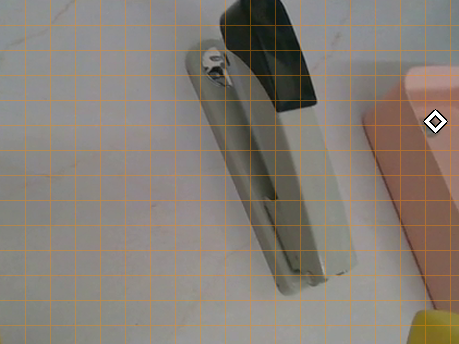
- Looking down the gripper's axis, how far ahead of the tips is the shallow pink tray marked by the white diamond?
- 24.0 cm
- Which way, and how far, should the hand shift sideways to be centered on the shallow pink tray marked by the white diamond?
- right 17.8 cm
